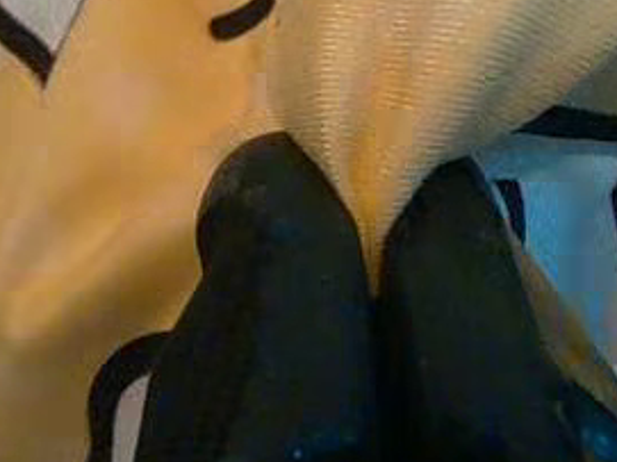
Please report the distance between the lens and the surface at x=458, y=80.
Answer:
Around 7.5 cm.
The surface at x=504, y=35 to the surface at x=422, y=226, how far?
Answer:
They're about 1.7 cm apart.
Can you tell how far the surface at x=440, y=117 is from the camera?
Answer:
7.5 cm.
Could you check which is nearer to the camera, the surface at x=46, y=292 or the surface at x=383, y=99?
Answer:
I'd say the surface at x=383, y=99.
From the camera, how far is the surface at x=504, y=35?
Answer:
Maybe 7.4 cm.
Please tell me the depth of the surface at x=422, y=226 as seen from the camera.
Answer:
7.6 cm, roughly.
